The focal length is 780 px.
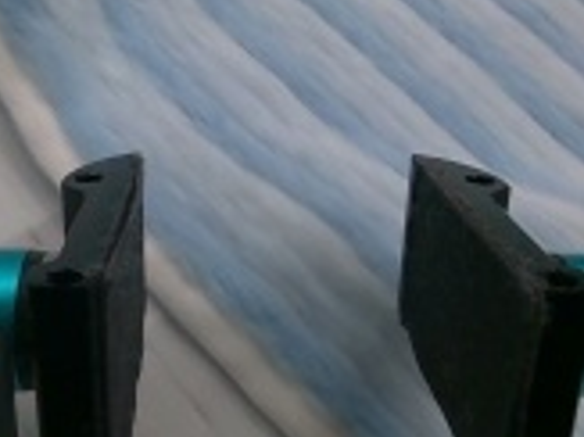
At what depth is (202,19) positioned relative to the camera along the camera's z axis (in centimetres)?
14.1

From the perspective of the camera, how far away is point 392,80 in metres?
0.151

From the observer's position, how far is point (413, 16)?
166mm

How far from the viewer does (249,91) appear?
132 mm

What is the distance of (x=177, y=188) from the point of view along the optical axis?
0.362 feet

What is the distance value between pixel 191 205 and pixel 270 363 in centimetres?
2.4

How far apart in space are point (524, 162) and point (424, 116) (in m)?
0.020

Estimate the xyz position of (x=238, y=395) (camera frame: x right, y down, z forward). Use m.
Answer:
(-0.007, 0.023, 0.103)

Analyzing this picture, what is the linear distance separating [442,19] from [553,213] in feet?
0.169

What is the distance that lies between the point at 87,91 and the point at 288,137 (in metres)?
0.033

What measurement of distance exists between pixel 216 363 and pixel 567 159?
86 millimetres

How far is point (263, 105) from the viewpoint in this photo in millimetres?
131

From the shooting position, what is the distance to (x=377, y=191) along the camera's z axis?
12.6 centimetres

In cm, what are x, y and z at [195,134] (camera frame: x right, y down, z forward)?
(-1.5, -1.3, 11.9)

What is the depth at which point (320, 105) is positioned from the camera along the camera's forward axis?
0.137 metres

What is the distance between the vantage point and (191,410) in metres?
0.106

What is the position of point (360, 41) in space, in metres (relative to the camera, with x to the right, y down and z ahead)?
(0.013, -0.035, 0.156)
